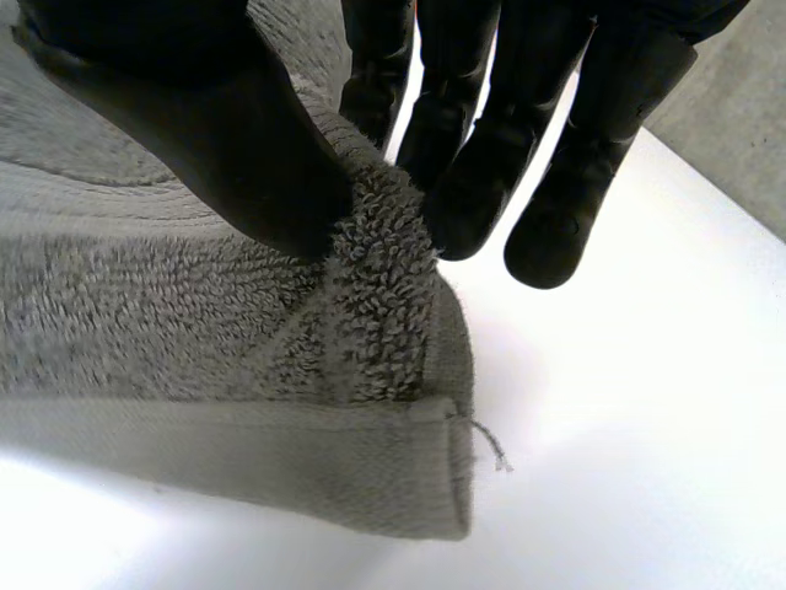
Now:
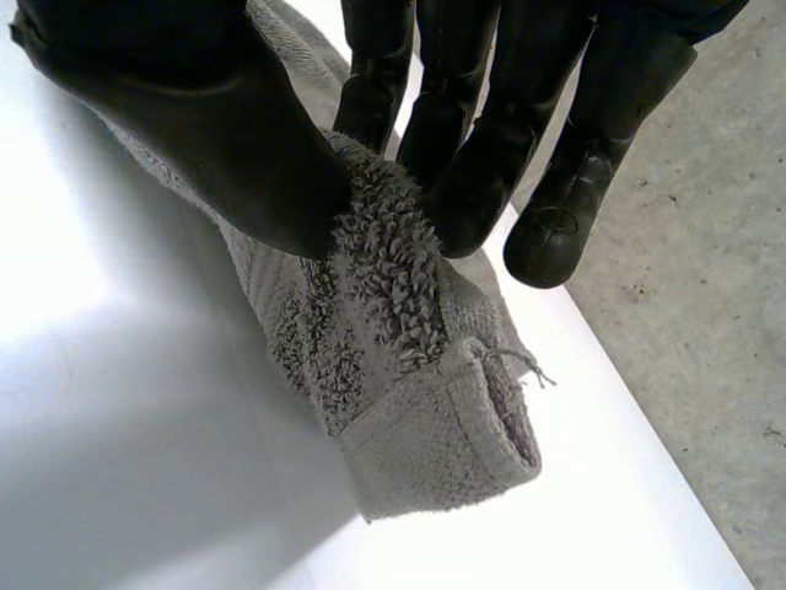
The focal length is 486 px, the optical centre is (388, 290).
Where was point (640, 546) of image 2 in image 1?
out of view
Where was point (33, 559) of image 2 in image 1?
out of view
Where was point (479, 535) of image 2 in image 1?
[711, 538]
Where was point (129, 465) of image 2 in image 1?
[357, 544]
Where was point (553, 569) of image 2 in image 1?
out of view
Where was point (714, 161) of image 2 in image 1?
out of view
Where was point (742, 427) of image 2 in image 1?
out of view
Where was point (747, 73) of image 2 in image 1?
out of view
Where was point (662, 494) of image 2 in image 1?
out of view
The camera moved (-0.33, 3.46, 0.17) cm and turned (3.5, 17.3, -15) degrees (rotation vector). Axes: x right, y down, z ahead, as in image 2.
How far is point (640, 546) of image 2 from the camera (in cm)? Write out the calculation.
Match in image 1: out of view, so can't triangulate
Depth by eye ≈ 39.4 cm
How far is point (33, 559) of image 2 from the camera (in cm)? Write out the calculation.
Match in image 1: out of view, so can't triangulate
Depth by eye ≈ 12.8 cm
